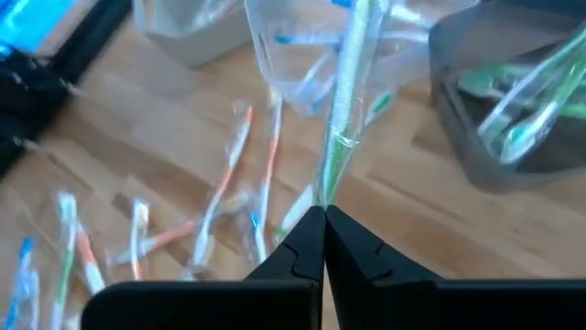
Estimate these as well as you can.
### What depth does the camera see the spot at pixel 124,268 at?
33.0 centimetres

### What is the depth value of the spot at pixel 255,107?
35.7 centimetres

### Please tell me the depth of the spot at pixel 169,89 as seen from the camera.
41.2 centimetres

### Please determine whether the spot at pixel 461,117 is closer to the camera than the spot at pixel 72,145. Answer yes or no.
yes

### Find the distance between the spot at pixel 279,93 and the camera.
34.5 centimetres

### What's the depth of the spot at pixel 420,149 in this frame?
28.1 centimetres

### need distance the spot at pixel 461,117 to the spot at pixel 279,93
19.4 centimetres

